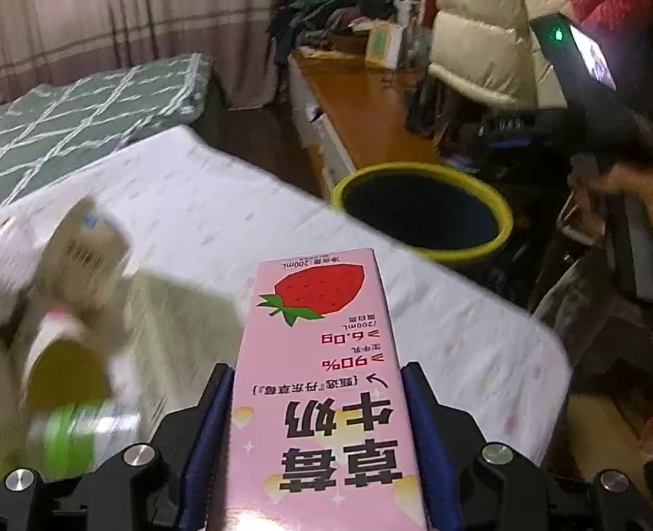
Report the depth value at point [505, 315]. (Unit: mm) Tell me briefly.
Point [505, 315] sits about 300 mm away.
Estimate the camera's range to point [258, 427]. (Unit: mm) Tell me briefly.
That's 94 mm.
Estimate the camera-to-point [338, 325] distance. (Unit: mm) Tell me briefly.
121 mm from the camera.
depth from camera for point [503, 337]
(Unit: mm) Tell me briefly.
About 283 mm.
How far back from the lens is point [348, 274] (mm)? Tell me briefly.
Somewhere near 142 mm.
